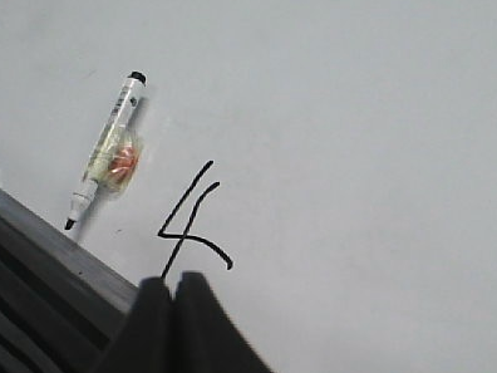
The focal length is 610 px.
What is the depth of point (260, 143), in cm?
40.1
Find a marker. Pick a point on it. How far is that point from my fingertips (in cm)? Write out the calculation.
Where the fingertips would meet: pixel (177, 323), depth ≈ 11.7 cm
Marker: pixel (132, 91), depth ≈ 46.6 cm
Forward = object depth - fingertip depth = 46.6 - 11.7 = 34.9 cm
Right of the fingertips ≈ -3.3 cm
Down from the fingertips ≈ -8.1 cm
Straight-line distance = √(forward² + right² + down²) = √(34.9² + (-3.3)² + (-8.1)²) = 36.0 cm
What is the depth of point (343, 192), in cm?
35.0
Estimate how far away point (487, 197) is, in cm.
30.3
